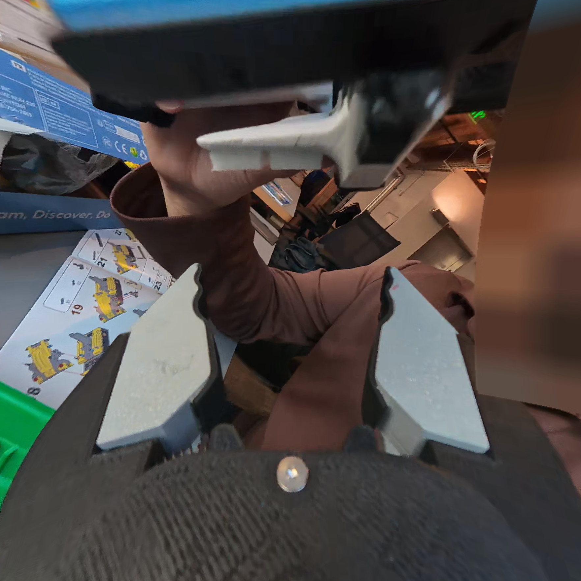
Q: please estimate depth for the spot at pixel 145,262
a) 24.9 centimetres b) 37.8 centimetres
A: b)
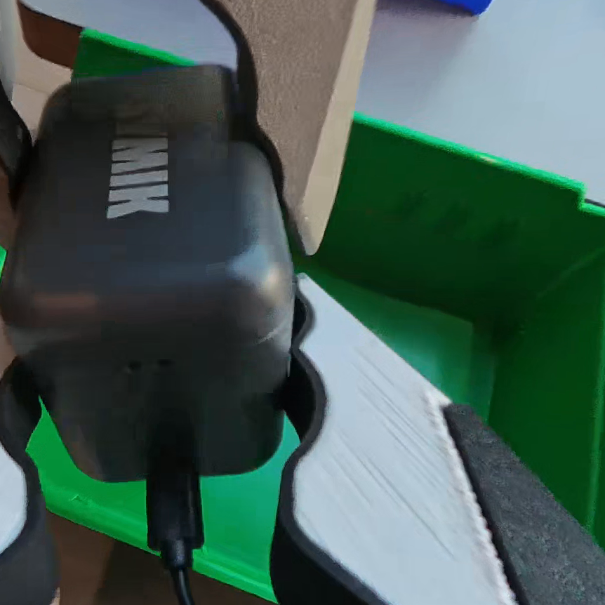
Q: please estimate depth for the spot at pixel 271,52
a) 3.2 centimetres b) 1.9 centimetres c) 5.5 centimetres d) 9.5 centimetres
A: d)
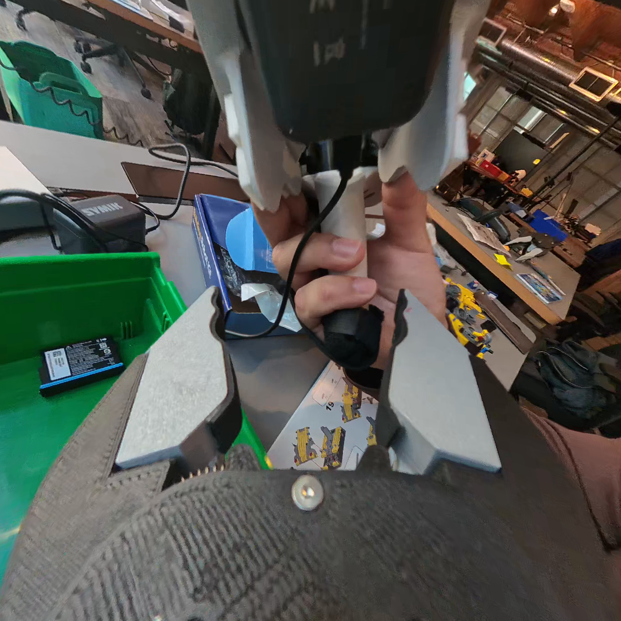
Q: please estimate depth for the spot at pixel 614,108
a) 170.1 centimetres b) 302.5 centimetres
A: b)
